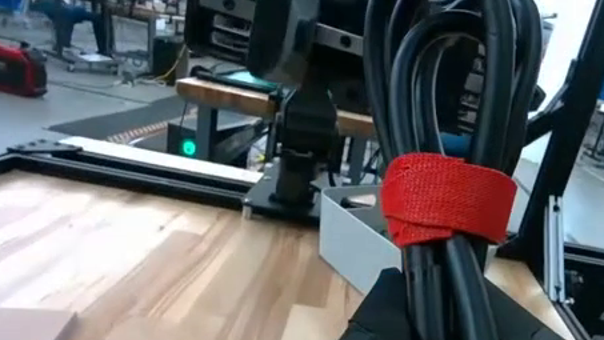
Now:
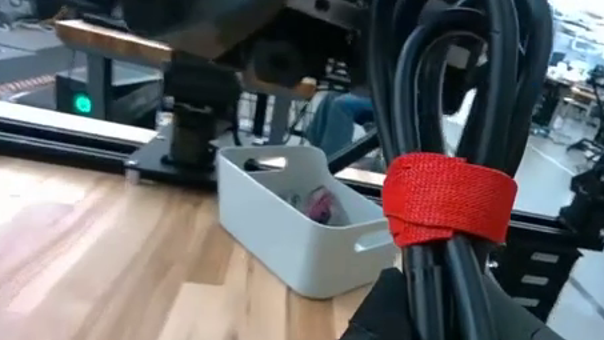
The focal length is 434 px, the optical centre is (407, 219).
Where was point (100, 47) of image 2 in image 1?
[209, 99]
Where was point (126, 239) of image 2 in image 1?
[245, 265]
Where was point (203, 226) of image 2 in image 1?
[305, 256]
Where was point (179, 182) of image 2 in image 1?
[283, 217]
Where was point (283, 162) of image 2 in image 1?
[373, 200]
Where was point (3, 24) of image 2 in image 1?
[127, 81]
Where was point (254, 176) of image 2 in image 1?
[350, 211]
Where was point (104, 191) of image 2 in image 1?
[224, 224]
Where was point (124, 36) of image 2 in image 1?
[228, 89]
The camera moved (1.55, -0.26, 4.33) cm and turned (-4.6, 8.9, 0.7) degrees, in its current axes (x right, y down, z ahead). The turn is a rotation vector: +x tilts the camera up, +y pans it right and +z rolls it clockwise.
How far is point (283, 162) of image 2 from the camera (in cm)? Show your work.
In image 1: (373, 200)
Lens distortion: small
Corrected for the turn = (373, 200) rotated by (4.6, -8.9, -0.7) degrees = (303, 165)
Parallax in x = 303 - 283 = 20 px
Pixels from centre = 303 - 407 = -104 px
Depth = (focal length * move right - pixels from centre * move ahead) / parallax = (434 * 1.55 - (-104) * 4.33) / 20 = (672.7 - (-450.32)) / 20 = 1123.02 / 20 = 56.2 cm
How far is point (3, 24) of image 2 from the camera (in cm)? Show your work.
In image 1: (127, 81)
Lens distortion: small
Corrected for the turn = (127, 81) rotated by (4.6, -8.9, -0.7) degrees = (6, 25)
Parallax in x = 6 - 3 = 3 px, too small to triangulate
Estimated depth: about 413.7 cm
